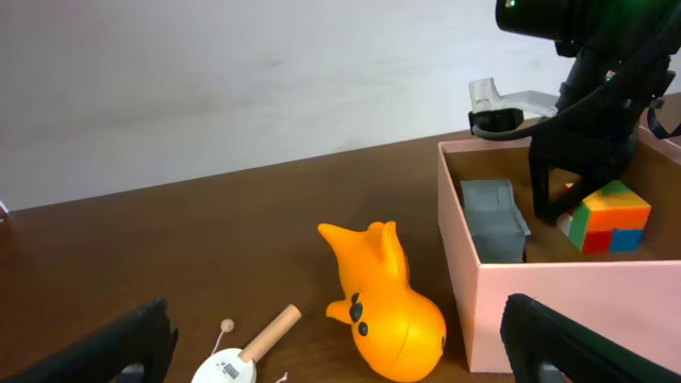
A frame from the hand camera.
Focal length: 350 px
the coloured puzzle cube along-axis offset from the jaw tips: 0.187 m
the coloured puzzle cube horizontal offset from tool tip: Right: 0.230 m
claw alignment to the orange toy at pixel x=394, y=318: Right: 0.035 m / down: 0.099 m
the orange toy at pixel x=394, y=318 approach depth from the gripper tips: 0.094 m
